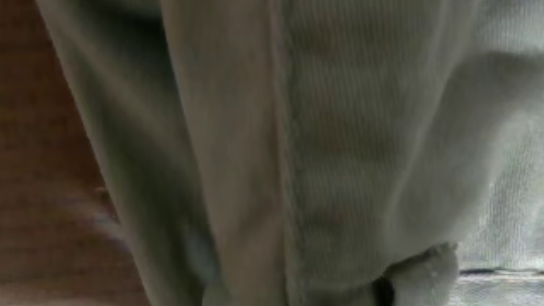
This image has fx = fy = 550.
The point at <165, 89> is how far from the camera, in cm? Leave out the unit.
8.4
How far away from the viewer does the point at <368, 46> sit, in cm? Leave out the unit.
8.2
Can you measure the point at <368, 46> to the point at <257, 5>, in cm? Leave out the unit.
1.7
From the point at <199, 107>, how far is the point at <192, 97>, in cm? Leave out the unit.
0.2
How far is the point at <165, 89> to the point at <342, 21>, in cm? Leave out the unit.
2.8
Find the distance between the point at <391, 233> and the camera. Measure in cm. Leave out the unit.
9.1
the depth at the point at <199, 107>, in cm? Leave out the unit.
8.2
